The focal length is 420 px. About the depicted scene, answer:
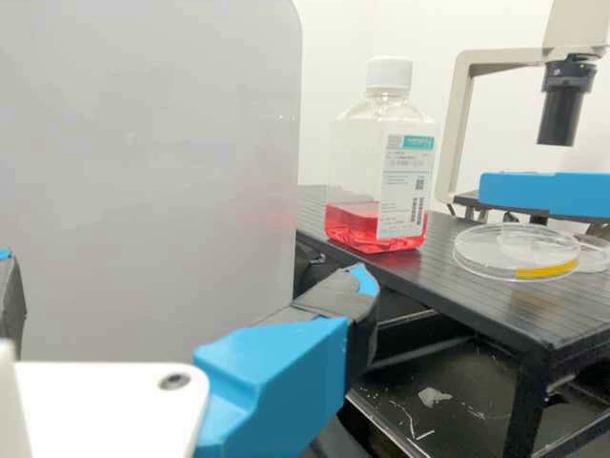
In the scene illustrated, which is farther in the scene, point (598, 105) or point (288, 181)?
point (598, 105)

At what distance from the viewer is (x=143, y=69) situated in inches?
10.42

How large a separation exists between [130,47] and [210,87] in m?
0.057

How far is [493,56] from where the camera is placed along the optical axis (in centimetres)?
62.4

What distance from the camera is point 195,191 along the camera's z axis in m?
0.300

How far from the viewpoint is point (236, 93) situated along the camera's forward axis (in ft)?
1.040

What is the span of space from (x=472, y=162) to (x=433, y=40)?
0.314 meters

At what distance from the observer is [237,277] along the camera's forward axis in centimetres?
35.2

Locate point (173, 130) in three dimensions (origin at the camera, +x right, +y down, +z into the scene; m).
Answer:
(-0.084, -0.066, 0.280)

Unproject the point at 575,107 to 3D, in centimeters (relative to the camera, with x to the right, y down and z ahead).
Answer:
(35.6, -16.1, 56.6)

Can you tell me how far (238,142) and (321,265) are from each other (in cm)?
50.6

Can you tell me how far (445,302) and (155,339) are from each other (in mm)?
199

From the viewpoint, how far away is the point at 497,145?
0.903 m

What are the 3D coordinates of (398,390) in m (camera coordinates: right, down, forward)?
(0.098, 0.164, 0.439)

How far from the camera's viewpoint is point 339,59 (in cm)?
115.9

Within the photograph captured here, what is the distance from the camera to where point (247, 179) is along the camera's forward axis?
0.338 meters

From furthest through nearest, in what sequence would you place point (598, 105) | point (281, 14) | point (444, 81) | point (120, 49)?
point (444, 81) > point (598, 105) > point (281, 14) > point (120, 49)

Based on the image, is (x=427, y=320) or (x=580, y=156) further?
(x=580, y=156)

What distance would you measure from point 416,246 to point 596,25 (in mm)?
376

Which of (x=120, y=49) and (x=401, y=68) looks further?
(x=401, y=68)

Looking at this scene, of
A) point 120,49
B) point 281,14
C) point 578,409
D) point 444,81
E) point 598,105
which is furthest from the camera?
point 444,81

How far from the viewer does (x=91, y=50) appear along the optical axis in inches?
9.70

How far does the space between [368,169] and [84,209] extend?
8.46 inches
